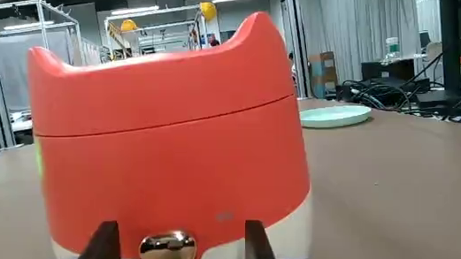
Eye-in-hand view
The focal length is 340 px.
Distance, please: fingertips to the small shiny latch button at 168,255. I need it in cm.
Close to 1.3 centimetres.

